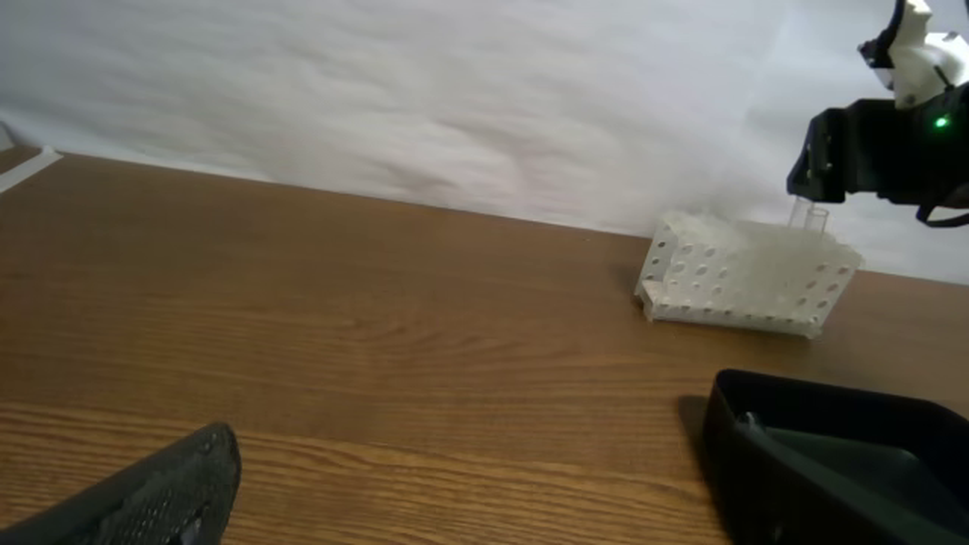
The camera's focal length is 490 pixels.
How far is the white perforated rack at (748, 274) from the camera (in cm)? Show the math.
Actual size ~ 18.6 cm
Opposite edges: (645, 263), (844, 286)
Size in pixels = sqrt((844 - 645)**2 + (286 - 263)**2) = 200 px
Depth = focal length * actual size / size in pixels = 490 * 18.6 / 200 = 45.6 cm
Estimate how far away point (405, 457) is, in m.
0.302
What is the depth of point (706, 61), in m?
0.543
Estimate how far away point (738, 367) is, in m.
0.432
